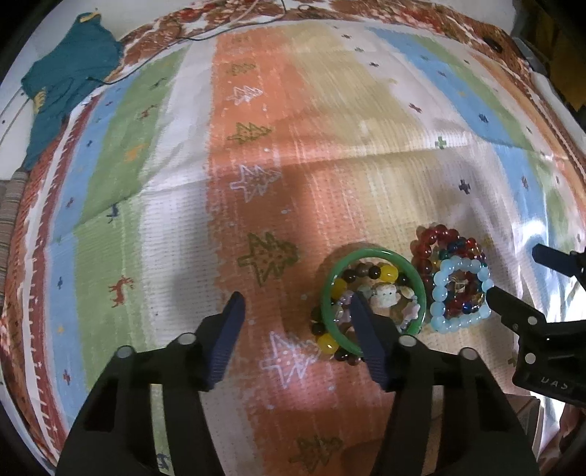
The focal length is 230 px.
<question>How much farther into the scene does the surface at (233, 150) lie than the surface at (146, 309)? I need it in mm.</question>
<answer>46 millimeters</answer>
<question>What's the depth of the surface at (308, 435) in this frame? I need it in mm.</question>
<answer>111 millimeters</answer>
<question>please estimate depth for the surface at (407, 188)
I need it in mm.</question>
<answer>168 millimeters</answer>
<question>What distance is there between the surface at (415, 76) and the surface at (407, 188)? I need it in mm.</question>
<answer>223 millimeters</answer>
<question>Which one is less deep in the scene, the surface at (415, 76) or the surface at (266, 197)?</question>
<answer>the surface at (266, 197)</answer>
